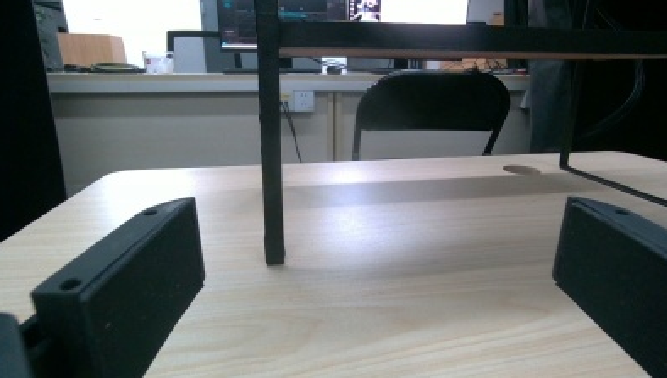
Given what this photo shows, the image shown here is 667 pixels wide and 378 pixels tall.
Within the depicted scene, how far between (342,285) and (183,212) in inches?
7.22

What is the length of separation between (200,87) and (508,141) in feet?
4.392

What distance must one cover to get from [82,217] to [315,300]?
0.890 ft

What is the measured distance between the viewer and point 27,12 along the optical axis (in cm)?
105.5

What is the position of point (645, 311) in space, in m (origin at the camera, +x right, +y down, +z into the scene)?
(0.058, 0.023, 0.067)

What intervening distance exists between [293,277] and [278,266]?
0.018 meters

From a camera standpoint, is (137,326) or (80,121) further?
(80,121)

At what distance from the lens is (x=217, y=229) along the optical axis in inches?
13.40

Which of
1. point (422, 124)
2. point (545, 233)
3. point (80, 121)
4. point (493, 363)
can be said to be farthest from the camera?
point (80, 121)

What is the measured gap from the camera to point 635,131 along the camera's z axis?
4.184ft

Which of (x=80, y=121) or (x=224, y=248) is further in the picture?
(x=80, y=121)

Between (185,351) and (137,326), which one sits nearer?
(137,326)

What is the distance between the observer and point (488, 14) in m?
3.898

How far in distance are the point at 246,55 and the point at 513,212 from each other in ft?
6.841

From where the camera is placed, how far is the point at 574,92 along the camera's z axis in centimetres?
51.3

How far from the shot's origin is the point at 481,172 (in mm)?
525

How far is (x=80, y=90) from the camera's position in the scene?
133.2cm

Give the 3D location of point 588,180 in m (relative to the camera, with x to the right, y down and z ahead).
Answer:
(0.345, -0.011, 0.488)

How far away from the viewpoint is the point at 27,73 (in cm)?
108.7

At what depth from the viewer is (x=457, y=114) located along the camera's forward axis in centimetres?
106.7

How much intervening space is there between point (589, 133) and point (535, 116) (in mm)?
202

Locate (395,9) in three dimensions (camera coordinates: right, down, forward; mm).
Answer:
(300, -869, 1762)

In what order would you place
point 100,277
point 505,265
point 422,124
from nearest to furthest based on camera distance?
point 100,277, point 505,265, point 422,124
